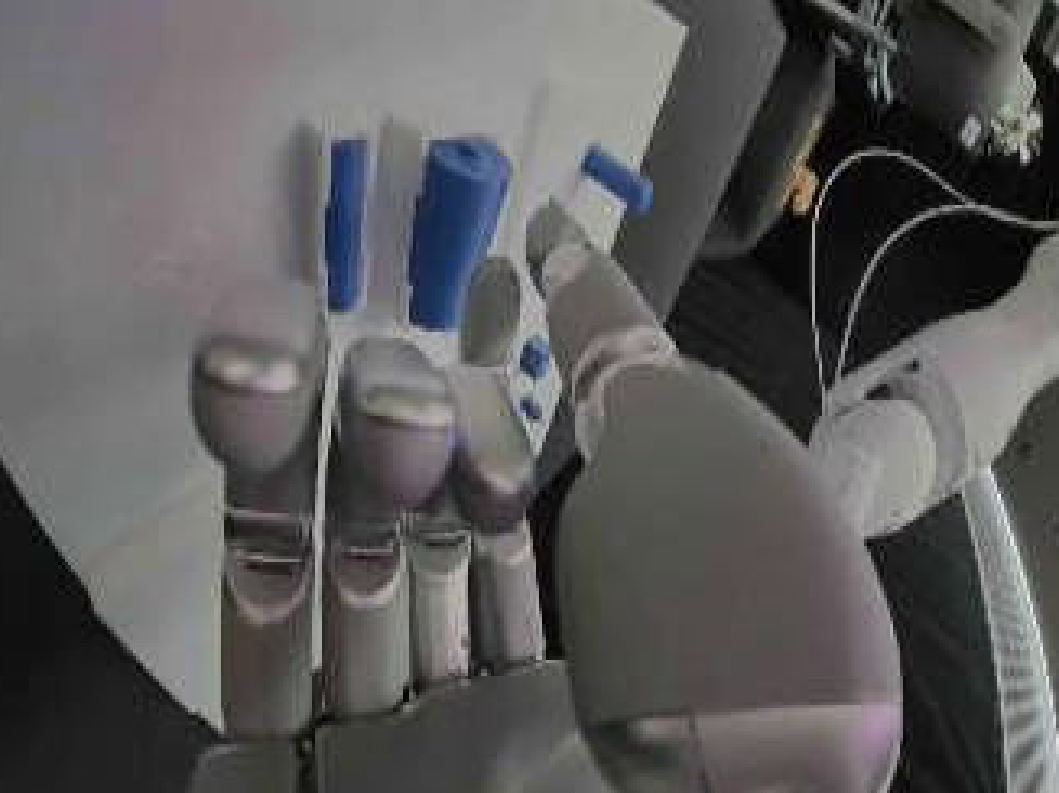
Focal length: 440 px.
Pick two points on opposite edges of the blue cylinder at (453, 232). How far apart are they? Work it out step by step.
Physical size ~ 2.7 cm
Endpoints: (414, 223), (487, 240)
Size in pixels = sqrt((487 - 414)**2 + (240 - 223)**2) = 75 px
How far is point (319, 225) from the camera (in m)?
0.135
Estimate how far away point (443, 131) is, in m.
0.156
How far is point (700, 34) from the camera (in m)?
0.282
